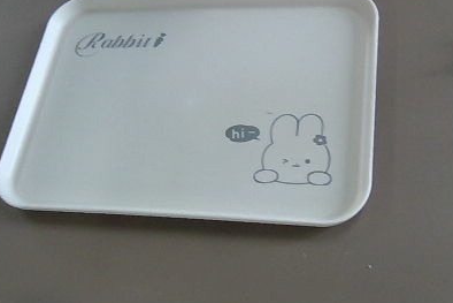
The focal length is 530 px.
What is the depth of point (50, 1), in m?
0.48
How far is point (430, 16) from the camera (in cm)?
42.8
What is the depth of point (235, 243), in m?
0.38
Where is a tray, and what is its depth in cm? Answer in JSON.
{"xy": [215, 104], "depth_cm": 42.3}
